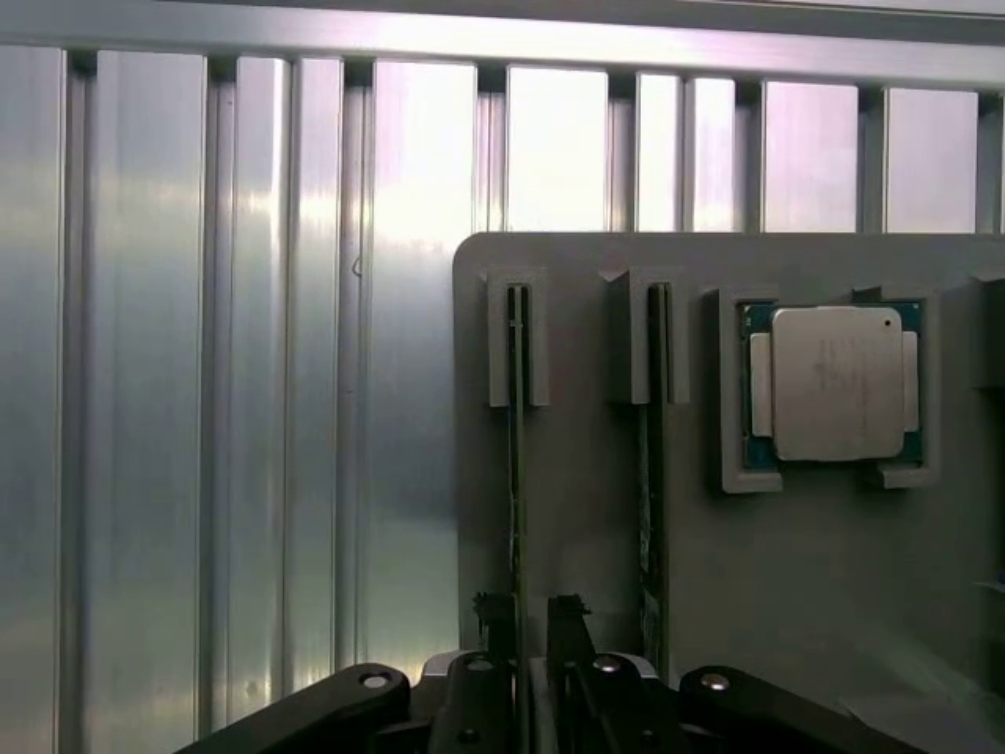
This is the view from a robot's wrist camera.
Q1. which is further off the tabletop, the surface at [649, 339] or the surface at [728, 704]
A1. the surface at [728, 704]

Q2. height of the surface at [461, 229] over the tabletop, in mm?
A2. 0 mm

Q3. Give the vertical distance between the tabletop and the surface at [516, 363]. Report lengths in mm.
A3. 31 mm

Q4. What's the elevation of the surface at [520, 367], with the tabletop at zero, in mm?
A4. 31 mm

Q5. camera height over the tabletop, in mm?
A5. 186 mm

